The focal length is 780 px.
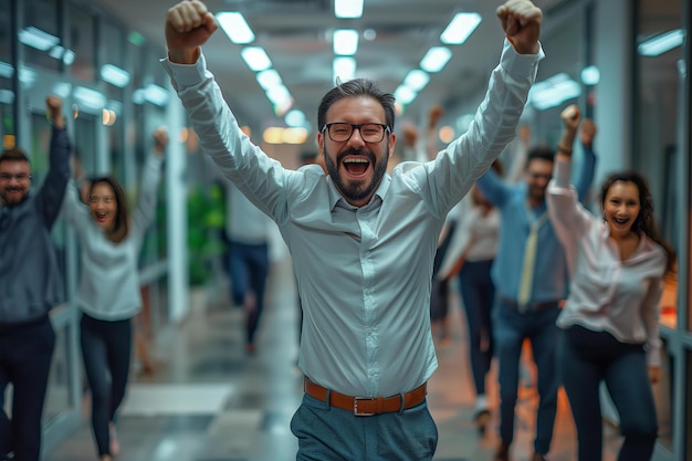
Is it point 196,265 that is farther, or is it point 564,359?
point 196,265

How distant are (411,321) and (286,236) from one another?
0.43m

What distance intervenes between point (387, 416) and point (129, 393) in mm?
4173

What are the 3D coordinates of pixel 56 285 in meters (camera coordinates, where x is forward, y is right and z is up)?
(3.65, -1.35, -0.26)

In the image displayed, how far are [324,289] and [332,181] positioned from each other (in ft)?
0.98

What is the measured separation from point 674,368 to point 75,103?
4139 mm

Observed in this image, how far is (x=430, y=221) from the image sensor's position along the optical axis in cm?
218

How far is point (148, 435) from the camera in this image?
482 cm

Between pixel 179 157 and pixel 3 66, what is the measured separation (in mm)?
4958

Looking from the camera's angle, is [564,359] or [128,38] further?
[128,38]

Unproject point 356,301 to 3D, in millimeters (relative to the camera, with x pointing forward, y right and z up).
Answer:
(2096, 28, -190)

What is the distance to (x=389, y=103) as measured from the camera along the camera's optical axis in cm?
217

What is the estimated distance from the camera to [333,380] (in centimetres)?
212

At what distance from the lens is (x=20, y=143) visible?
14.1 ft

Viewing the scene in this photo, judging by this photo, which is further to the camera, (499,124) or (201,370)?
(201,370)

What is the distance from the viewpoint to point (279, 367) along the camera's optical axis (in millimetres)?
6664

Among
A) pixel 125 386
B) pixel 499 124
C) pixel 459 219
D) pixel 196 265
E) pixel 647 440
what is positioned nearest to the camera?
pixel 499 124

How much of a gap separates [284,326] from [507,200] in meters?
4.87

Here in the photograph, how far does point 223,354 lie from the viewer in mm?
7262

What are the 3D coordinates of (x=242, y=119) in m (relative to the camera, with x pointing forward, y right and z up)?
(15.63, -2.08, 2.22)

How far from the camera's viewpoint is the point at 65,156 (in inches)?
146

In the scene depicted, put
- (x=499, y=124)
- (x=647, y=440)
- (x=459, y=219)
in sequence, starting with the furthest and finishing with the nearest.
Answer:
(x=459, y=219), (x=647, y=440), (x=499, y=124)

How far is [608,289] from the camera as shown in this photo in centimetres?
329
